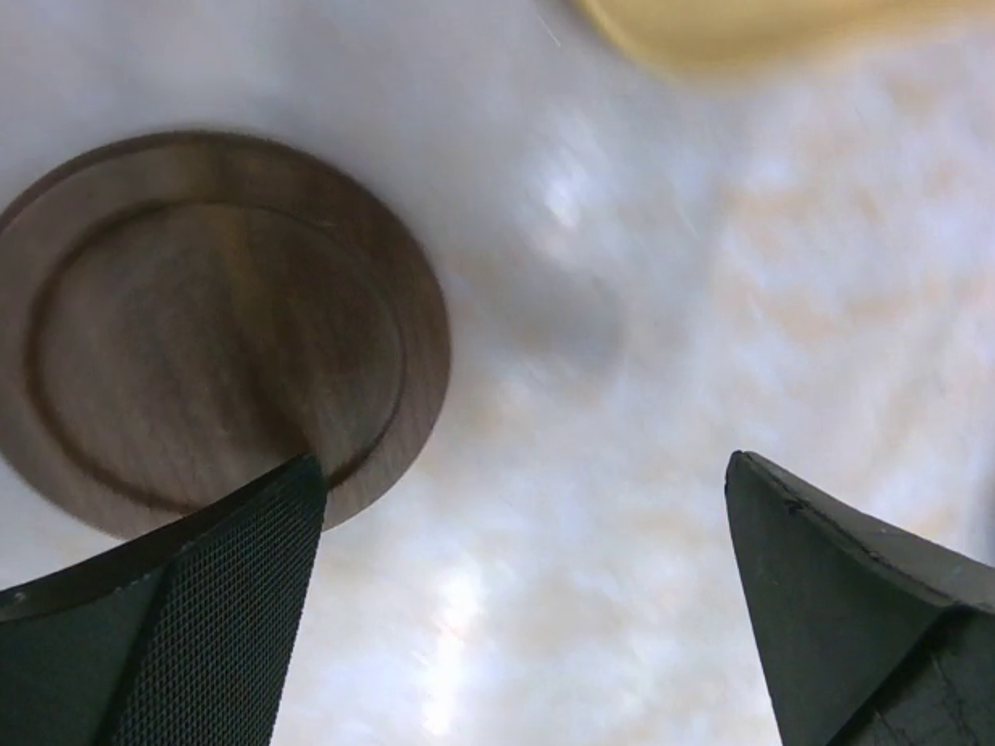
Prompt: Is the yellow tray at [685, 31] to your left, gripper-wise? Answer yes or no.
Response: no

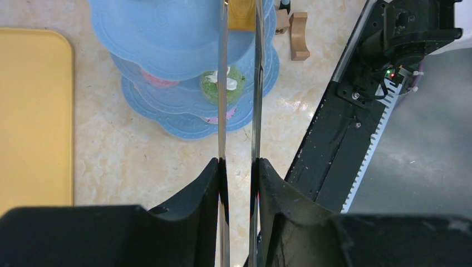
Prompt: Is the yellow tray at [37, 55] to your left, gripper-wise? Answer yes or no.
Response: yes

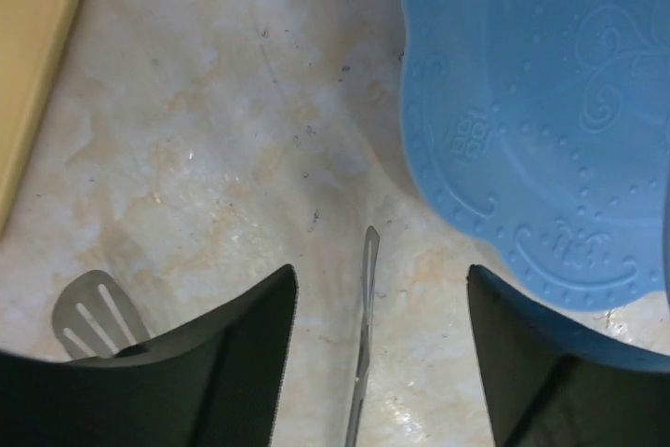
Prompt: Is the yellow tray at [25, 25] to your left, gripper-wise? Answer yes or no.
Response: yes

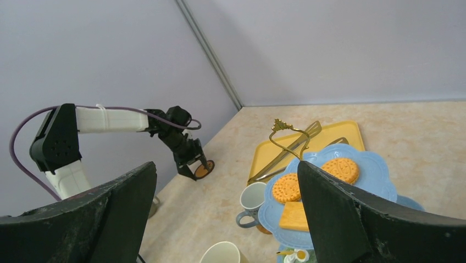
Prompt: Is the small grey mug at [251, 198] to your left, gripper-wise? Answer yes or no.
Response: no

